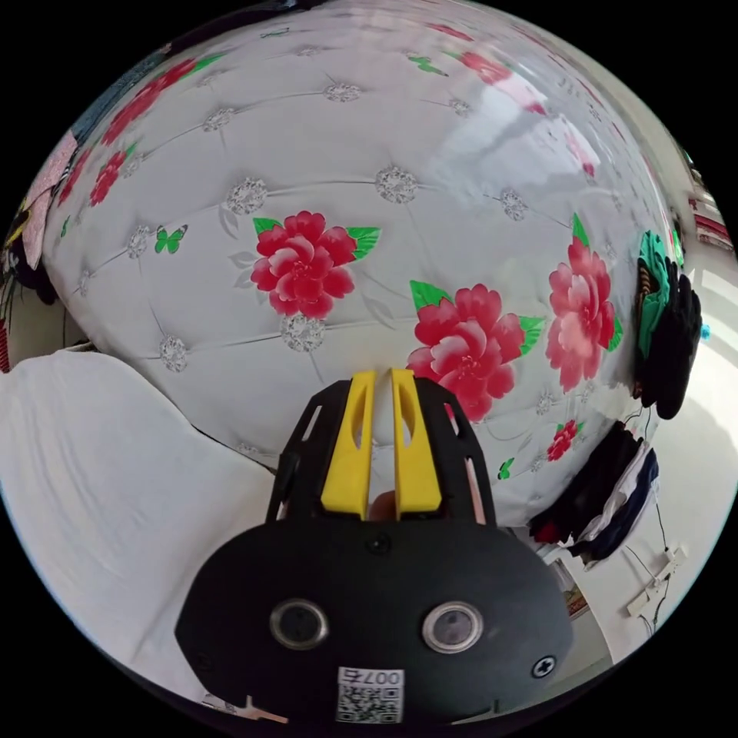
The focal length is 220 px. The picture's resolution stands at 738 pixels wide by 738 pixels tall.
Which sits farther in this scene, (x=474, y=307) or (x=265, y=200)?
(x=474, y=307)

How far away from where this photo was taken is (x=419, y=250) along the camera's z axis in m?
0.153

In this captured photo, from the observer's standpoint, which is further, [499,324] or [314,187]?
[499,324]

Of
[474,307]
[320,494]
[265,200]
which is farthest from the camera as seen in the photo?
[474,307]

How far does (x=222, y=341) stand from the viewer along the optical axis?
0.497 ft

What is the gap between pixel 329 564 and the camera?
3.9 centimetres

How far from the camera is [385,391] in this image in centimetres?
18.2

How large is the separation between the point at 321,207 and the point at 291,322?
0.092m

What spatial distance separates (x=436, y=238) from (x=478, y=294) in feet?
0.198

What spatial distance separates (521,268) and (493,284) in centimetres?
4.3

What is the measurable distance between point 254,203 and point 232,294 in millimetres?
76

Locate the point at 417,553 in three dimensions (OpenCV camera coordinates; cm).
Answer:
(1.1, 4.2, 4.1)

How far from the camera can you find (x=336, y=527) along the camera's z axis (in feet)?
0.155

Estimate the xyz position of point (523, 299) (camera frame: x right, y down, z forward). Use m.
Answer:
(0.150, -0.077, 0.176)

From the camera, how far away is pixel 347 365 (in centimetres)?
17.2

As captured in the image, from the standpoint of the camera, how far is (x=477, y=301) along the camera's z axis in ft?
0.560

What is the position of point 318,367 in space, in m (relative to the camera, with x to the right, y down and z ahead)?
(-0.042, -0.007, 0.169)

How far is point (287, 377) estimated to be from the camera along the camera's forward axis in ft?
0.550

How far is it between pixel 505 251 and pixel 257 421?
10.92 inches

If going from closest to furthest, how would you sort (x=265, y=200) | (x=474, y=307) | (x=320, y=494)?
(x=320, y=494) → (x=265, y=200) → (x=474, y=307)

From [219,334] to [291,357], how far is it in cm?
6.6

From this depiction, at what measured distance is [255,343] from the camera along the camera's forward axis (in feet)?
0.513
